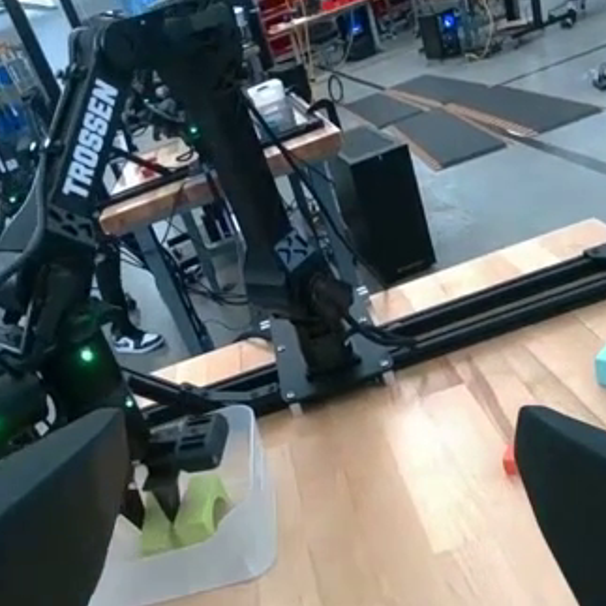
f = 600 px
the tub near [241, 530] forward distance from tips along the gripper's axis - 28 cm.
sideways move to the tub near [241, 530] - Left 4 cm.
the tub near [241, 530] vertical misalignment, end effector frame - Down 26 cm.
